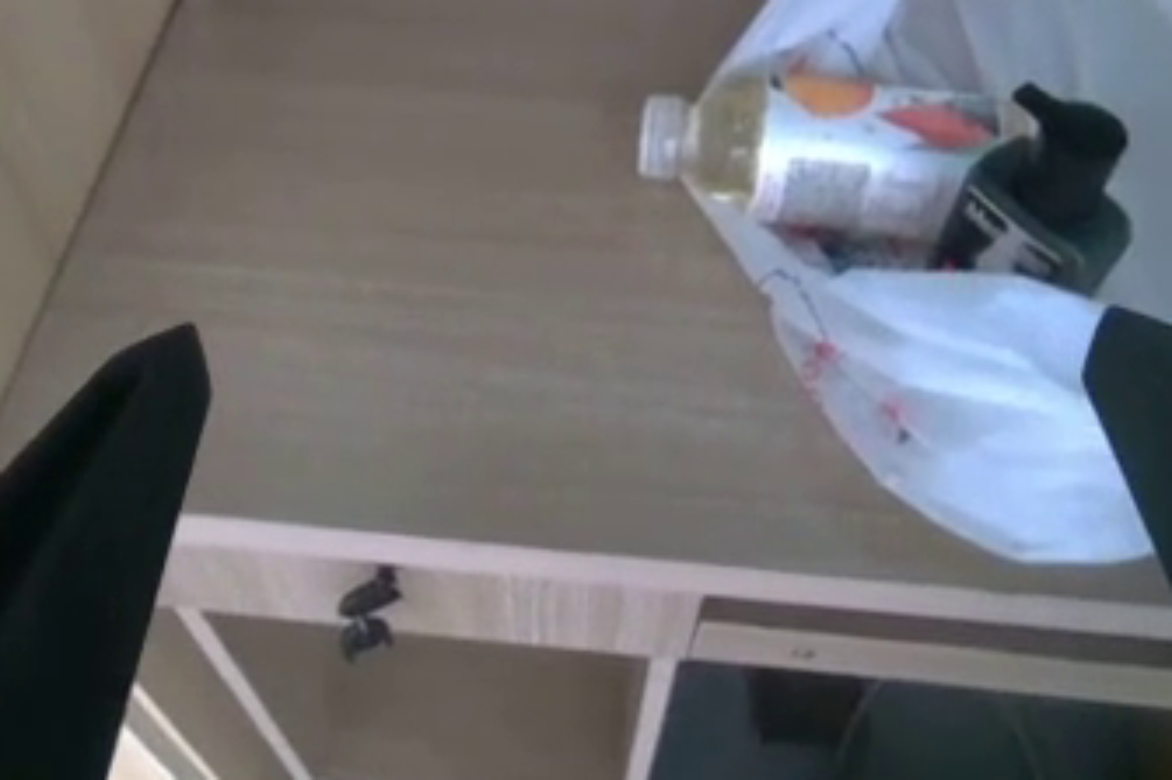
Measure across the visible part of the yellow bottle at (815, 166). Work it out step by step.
Physical size ≈ 6.8 cm
Opposite edges: (810, 225), (823, 79)
Size in the image = √((823 - 810)² + (225 - 79)²) = 147 px
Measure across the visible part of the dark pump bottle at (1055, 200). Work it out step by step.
Physical size ≈ 6.2 cm
Opposite edges: (971, 172), (1127, 224)
Size in the image = √((1127 - 971)² + (224 - 172)²) = 164 px
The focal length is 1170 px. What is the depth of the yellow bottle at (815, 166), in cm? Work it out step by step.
Depth = focal length × physical size / size in the image = 1170 × 6.8 / 147 = 54.1 cm
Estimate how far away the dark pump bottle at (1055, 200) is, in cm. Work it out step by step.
Depth = focal length × physical size / size in the image = 1170 × 6.2 / 164 = 44.2 cm
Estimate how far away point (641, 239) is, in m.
0.579
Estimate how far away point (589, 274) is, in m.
0.566
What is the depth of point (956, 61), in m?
0.587
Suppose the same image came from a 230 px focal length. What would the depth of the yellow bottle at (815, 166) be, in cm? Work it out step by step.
Depth = focal length × physical size / size in the image = 230 × 6.8 / 147 = 10.6 cm
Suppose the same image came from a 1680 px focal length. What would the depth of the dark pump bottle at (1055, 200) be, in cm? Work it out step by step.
Depth = focal length × physical size / size in the image = 1680 × 6.2 / 164 = 63.5 cm
